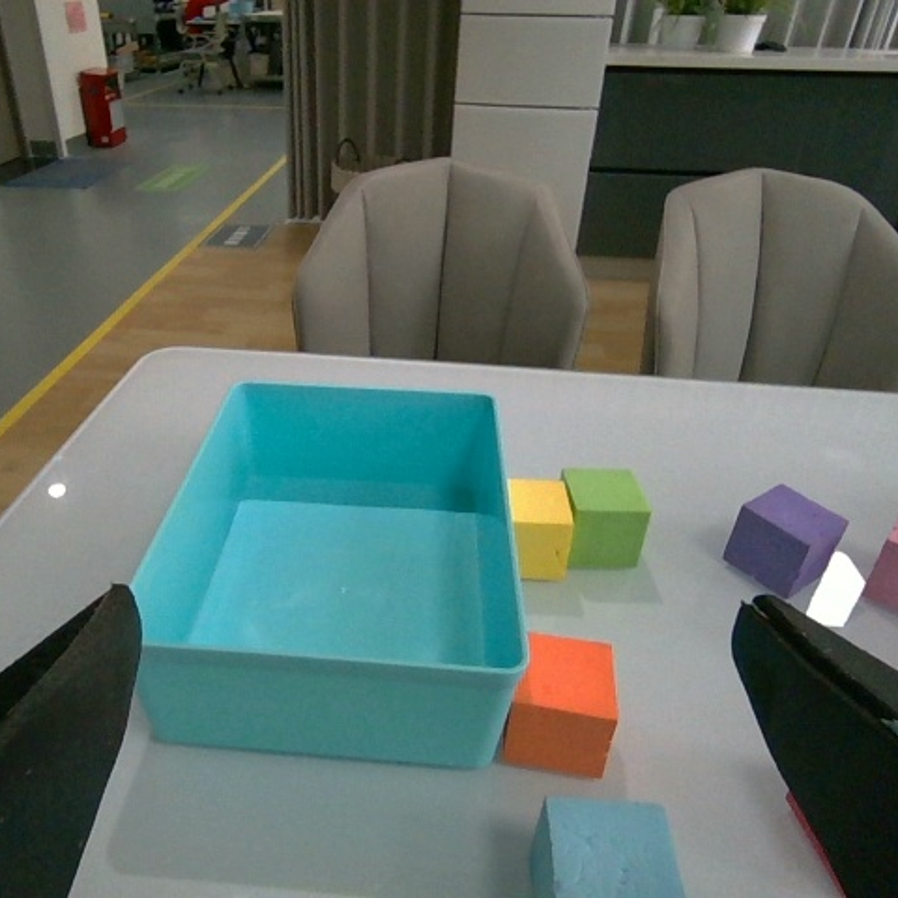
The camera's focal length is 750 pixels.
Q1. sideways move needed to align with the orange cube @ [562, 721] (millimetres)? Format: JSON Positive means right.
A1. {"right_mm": 106}

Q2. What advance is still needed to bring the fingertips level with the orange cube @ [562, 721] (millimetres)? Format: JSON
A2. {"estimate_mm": 219}

